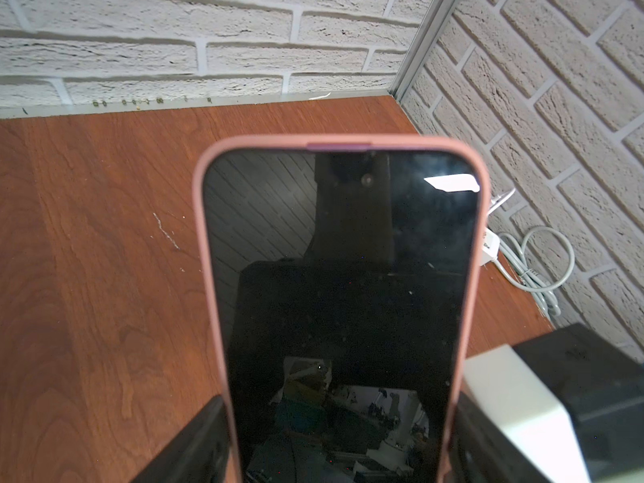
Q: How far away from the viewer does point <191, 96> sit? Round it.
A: Approximately 17 in.
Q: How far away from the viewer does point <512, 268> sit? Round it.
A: Approximately 18 in.
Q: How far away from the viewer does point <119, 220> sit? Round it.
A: Approximately 12 in.
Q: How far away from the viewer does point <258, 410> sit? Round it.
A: Approximately 4 in.
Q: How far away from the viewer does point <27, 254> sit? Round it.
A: Approximately 11 in.
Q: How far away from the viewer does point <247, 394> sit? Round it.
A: Approximately 3 in.
